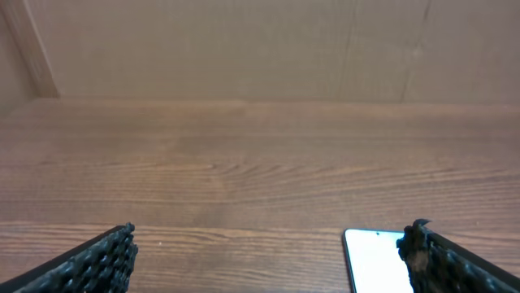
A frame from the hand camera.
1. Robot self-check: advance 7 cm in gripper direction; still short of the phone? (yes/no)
Yes
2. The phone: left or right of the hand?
Right
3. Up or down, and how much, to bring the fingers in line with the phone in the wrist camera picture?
Down 14.8 cm
